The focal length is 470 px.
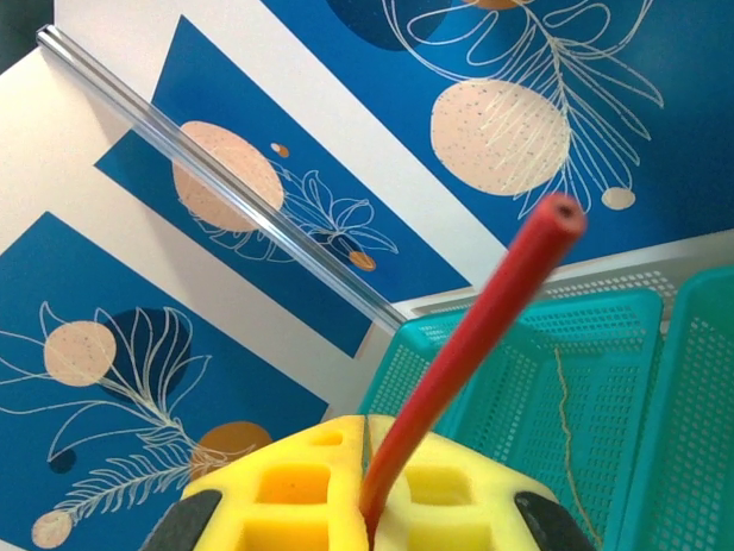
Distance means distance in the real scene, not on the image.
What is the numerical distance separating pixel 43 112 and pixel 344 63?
553mm

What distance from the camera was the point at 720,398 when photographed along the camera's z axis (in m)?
0.505

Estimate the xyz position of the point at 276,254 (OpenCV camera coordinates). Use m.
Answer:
(-0.184, -0.044, 0.954)

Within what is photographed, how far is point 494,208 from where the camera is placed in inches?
25.73

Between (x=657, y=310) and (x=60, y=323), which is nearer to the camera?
(x=657, y=310)

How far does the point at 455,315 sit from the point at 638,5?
566 mm

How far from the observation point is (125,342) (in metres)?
0.778

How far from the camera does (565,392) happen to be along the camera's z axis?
692 millimetres

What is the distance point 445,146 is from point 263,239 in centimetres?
47.0

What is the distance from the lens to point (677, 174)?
1.601ft

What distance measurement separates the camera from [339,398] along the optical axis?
973 millimetres

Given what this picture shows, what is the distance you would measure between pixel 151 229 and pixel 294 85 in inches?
15.40

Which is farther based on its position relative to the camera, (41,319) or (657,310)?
(41,319)

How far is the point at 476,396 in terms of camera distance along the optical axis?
27.50 inches

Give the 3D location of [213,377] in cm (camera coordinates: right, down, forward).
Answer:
(-27.8, 18.5, 84.5)

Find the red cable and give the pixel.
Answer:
(459, 355)

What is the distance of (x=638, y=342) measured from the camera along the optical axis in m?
0.626
